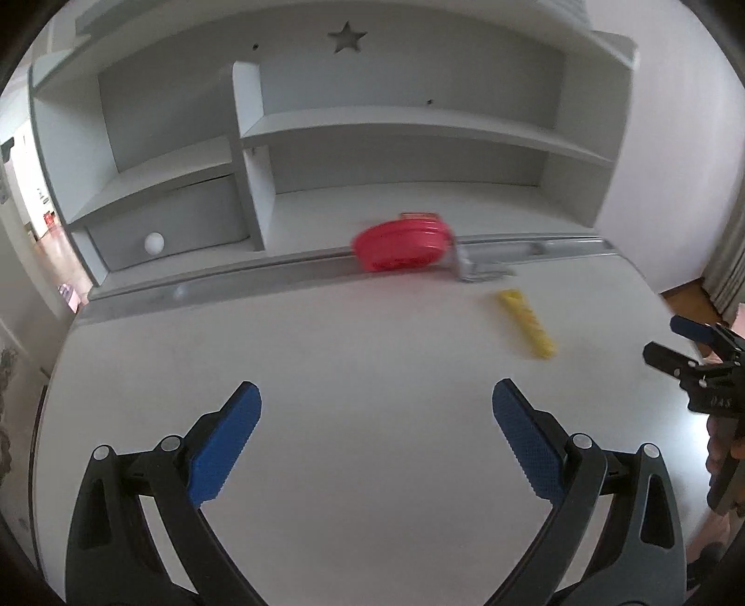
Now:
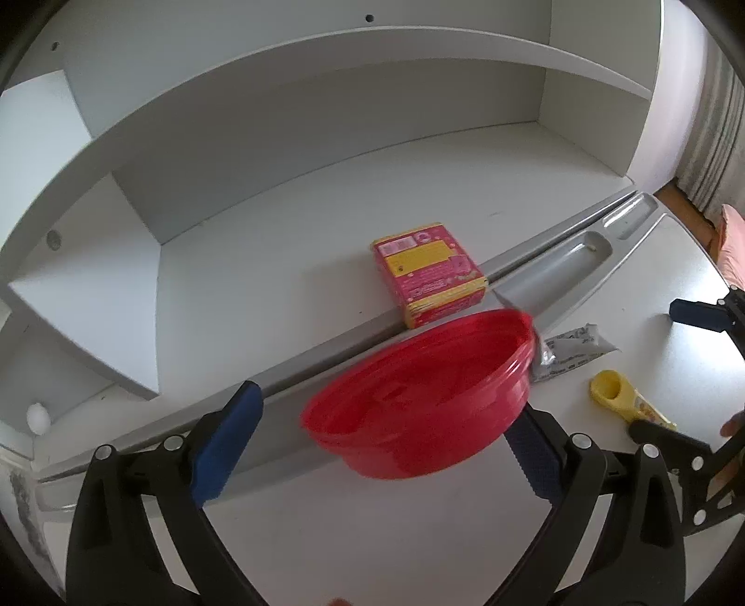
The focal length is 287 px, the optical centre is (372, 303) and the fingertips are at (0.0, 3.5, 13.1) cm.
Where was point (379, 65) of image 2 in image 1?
[432, 134]
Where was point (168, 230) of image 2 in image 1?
[283, 187]
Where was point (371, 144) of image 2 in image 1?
[419, 178]
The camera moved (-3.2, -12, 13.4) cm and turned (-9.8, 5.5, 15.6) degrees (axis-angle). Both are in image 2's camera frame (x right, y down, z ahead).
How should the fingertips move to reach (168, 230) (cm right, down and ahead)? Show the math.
Match in image 1: (283, 187)
Lens distortion: significant, but it mostly cancels in the depth
Corrected for the turn = (283, 187) rotated by (9.8, -5.5, -15.6) degrees = (204, 156)
Shift in y = 156 - 230 = -74 px
Pixels from centre = 156 - 303 = -147 px
Depth = (focal length * move down - pixels from centre * move ahead) / shift = (287 * (-12) - (-147) * 13.4) / (-74) = (-3444 - (-1969.8)) / (-74) = -1474.2 / (-74) = 19.9 cm
Right of the camera ≈ -17.9 cm
Down from the camera ≈ -6.4 cm
Offset = (right, down, depth) - fingertips = (-17.9, -6.4, 19.9) - (0.0, 3.5, 13.1) = (-17.9, -9.9, 6.8) cm
Between the fingers? no
